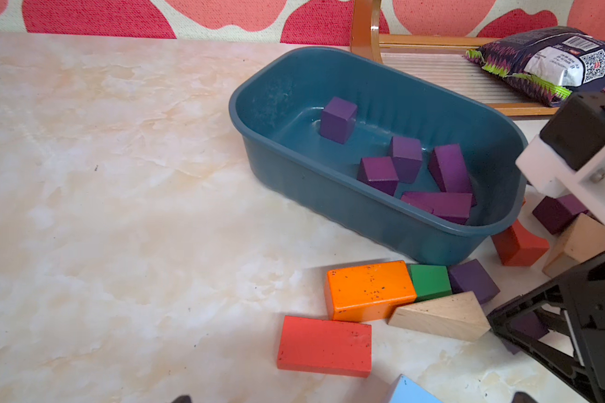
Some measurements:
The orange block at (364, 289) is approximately 4 centimeters in width.
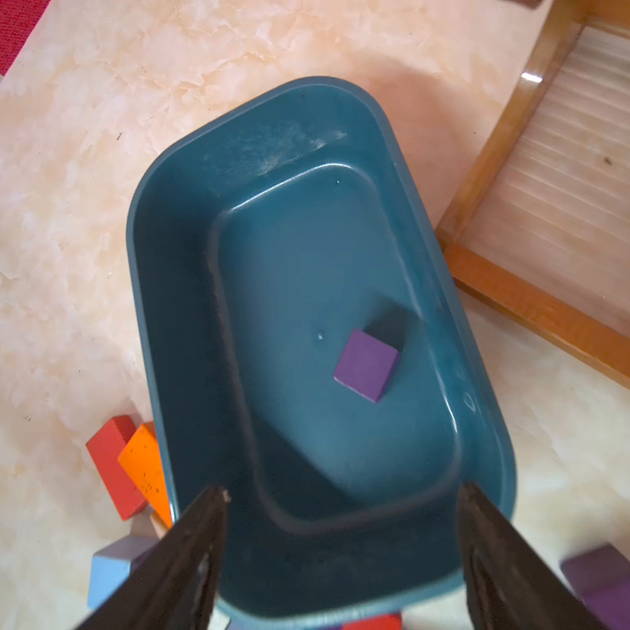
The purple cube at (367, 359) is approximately 3 centimeters in width.
